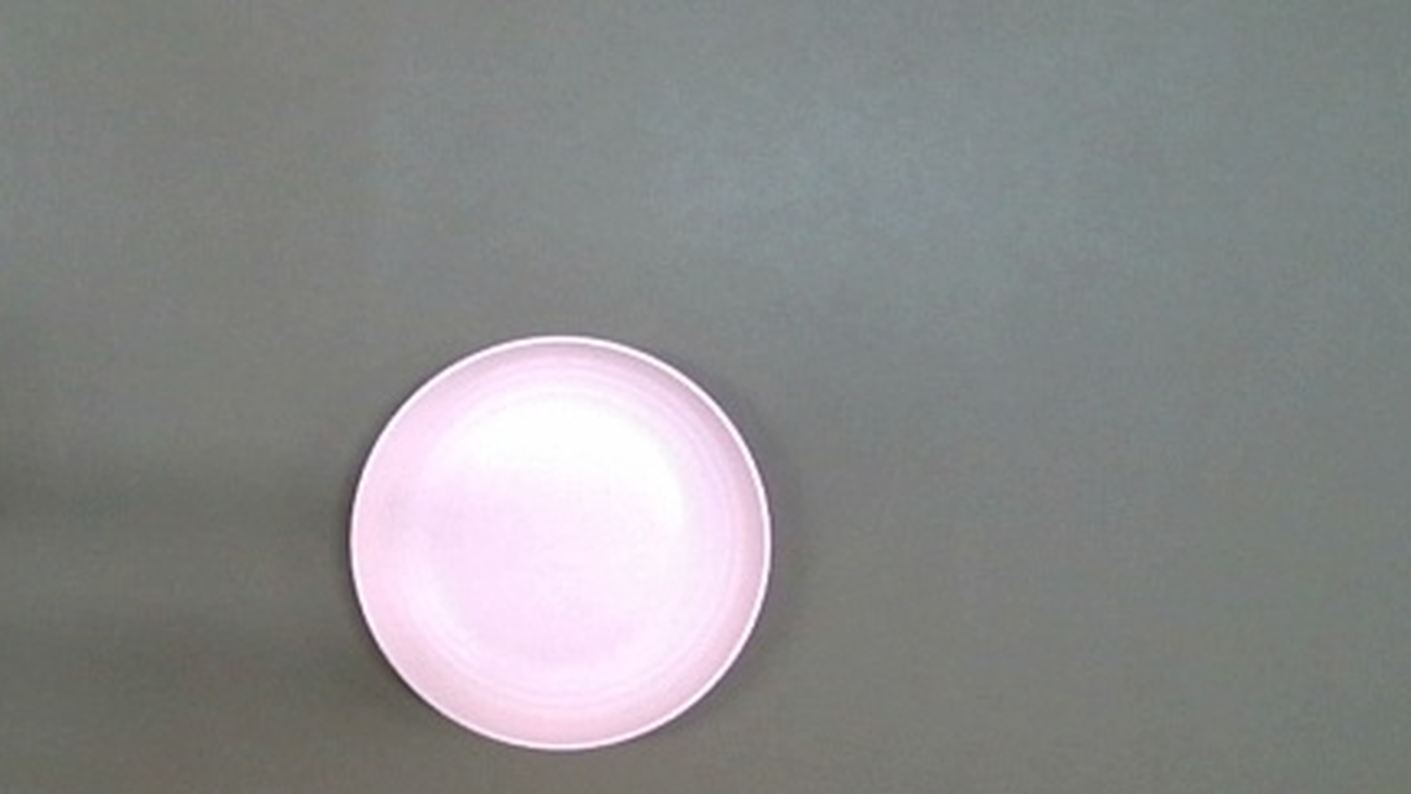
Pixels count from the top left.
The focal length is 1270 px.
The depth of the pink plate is 60.6 cm.
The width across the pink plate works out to 19.8 cm.
